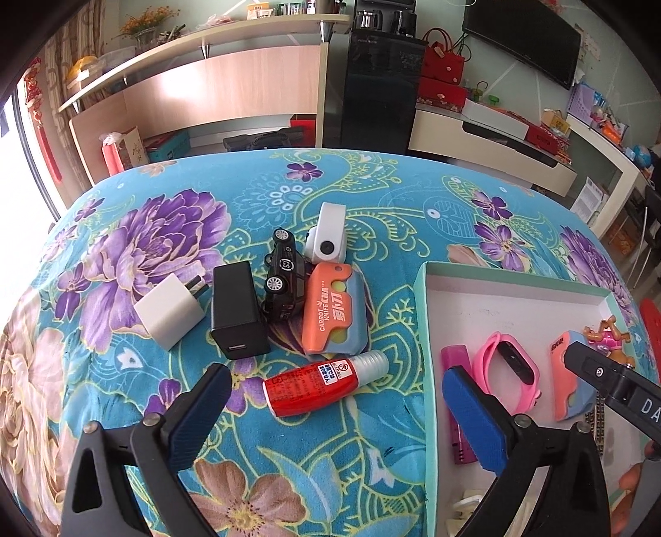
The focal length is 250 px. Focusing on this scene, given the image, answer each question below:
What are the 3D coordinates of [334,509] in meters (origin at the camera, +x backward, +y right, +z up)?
(-0.103, -0.001, -0.121)

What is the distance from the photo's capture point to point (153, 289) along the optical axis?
0.15 meters

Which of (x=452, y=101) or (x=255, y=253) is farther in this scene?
(x=452, y=101)

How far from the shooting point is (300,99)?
3.307 ft

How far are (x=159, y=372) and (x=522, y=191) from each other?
0.52 m

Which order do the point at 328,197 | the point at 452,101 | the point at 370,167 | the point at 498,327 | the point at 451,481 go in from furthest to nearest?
the point at 452,101 > the point at 370,167 > the point at 328,197 > the point at 498,327 > the point at 451,481

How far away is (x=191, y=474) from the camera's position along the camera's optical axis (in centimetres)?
10.3

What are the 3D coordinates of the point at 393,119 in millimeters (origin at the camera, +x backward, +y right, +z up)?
(-958, 269, 795)

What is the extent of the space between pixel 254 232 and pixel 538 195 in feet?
1.52

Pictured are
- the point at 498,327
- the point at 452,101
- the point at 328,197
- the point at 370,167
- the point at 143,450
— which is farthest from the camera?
the point at 452,101

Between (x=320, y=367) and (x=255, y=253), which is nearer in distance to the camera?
(x=320, y=367)

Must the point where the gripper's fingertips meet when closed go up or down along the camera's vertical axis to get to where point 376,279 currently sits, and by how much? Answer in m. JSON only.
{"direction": "up", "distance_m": 0.044}

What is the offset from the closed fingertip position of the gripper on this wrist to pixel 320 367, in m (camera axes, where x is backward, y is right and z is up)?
(-0.011, -0.008, -0.009)

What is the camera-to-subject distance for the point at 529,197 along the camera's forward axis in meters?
0.31

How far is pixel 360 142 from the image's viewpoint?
106.6 cm

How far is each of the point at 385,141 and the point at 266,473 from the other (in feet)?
4.21

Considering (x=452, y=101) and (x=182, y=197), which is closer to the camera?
(x=182, y=197)

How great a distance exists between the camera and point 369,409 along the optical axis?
14.3cm

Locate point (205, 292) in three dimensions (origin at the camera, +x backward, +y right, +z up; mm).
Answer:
(-182, -102, -1)

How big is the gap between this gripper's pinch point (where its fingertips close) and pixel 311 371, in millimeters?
19

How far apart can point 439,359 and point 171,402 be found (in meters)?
0.18

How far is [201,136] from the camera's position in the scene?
4.126 ft

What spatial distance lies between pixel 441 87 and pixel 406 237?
1.33m

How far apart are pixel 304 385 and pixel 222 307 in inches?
2.51

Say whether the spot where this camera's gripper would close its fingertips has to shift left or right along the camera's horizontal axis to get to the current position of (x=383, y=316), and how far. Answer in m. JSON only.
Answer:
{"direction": "right", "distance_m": 0.036}

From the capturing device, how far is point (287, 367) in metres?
0.16

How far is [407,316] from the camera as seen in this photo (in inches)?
7.20
